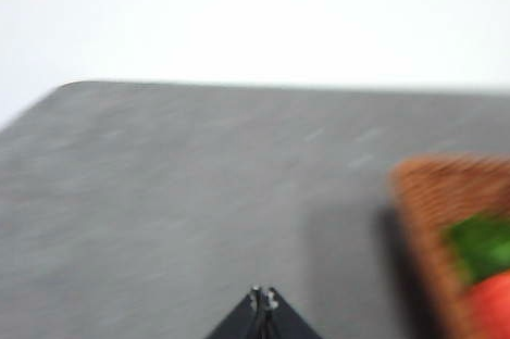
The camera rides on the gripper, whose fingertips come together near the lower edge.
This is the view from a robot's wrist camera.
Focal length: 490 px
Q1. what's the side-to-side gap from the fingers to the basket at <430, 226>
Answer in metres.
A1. It comes to 0.099 meters right.

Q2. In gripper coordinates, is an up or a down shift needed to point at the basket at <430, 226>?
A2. The gripper should go down.

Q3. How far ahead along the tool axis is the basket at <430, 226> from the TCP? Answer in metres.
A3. 0.170 meters more.

